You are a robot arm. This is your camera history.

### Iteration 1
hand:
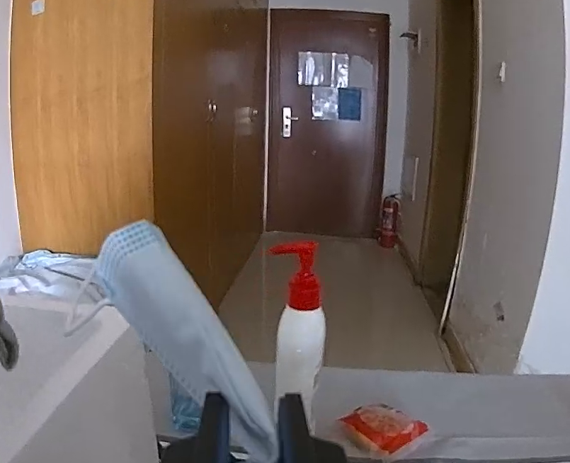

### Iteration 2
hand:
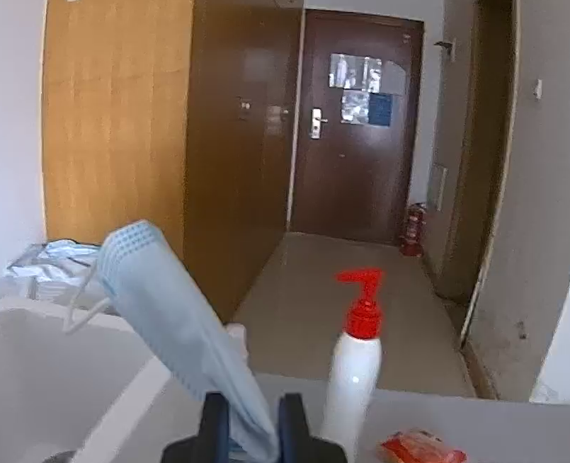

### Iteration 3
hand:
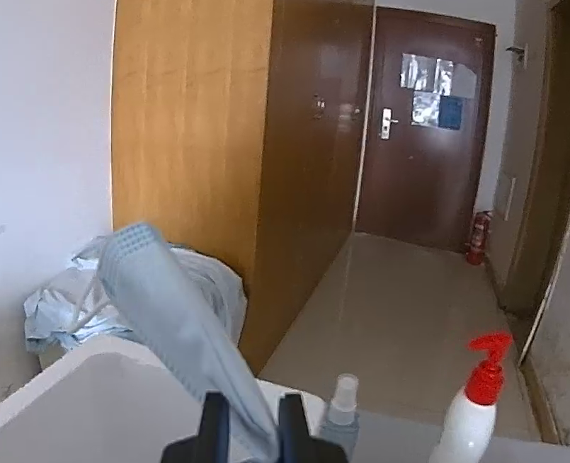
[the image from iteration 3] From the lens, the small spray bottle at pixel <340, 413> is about 0.34 m away.
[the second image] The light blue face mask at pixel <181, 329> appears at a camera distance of 0.12 m.
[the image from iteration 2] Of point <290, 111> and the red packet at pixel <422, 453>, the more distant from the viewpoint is point <290, 111>.
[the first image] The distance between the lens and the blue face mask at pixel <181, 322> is 0.12 m.
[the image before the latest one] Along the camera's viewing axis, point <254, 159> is 2.36 m out.
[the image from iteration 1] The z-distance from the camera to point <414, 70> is 3.23 m.
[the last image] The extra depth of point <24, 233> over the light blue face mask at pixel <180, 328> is 1.04 m.
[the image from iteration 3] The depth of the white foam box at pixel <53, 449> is 0.23 m.
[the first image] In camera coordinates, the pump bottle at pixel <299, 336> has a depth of 0.33 m.
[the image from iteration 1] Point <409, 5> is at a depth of 3.32 m.
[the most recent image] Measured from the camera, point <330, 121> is 2.27 m away.
